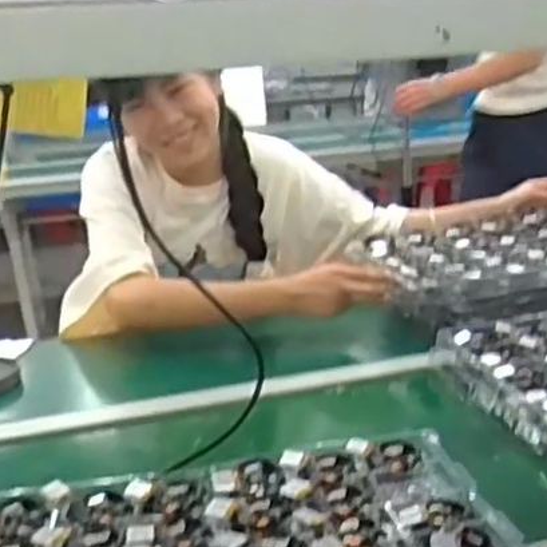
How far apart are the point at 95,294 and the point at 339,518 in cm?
67.0

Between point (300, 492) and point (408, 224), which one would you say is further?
point (408, 224)

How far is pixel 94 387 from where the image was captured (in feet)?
4.192

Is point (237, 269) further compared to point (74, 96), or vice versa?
point (237, 269)

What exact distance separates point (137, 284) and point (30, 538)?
568 millimetres

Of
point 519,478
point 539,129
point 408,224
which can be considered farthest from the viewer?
point 539,129

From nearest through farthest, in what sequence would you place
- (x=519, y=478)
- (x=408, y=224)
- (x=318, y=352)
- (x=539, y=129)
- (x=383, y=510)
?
(x=383, y=510), (x=519, y=478), (x=318, y=352), (x=408, y=224), (x=539, y=129)

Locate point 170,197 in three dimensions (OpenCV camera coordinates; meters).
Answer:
(-0.163, -0.122, 1.396)

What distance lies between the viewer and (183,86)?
1.204m

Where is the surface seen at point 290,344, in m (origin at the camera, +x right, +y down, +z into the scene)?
(0.029, 0.114, 1.331)

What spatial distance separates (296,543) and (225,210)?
818 mm

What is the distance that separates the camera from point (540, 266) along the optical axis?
1.172 meters

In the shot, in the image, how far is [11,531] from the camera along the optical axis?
721 millimetres

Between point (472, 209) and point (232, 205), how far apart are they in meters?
0.419

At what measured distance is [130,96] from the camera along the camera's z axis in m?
1.206

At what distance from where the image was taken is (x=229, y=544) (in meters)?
0.663

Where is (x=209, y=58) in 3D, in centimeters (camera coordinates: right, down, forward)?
(-4.4, -15.4, 62.5)

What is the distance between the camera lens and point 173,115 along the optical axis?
1.223 metres

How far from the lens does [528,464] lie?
82.6 centimetres

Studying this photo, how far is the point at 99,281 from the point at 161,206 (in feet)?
0.644

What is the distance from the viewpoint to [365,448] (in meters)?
0.785

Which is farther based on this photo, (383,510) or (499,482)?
(499,482)

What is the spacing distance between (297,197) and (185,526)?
82.9cm
